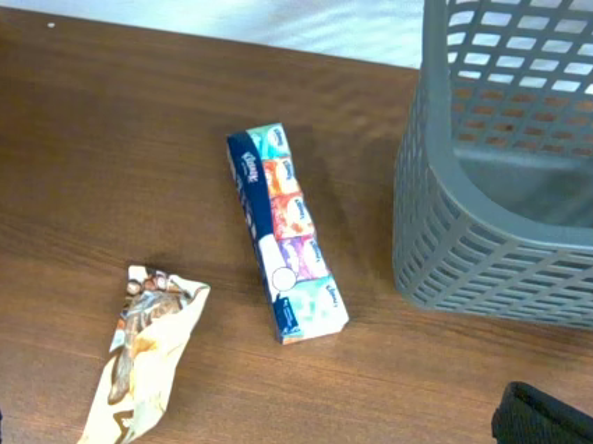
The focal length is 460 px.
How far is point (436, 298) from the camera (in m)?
0.463
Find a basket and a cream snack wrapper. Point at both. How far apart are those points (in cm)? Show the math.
Basket: at (554, 168), depth ≈ 59.1 cm
Cream snack wrapper: at (163, 298), depth ≈ 47.8 cm
Offset in the image plane ≈ 51.1 cm
Depth offset = 59.1 - 47.8 = 11.3 cm
Straight-line distance = √(offset in the image plane² + depth offset²) = √(51.1² + 11.3²) = 52.3 cm
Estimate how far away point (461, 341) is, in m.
0.521
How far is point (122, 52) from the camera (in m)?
0.704
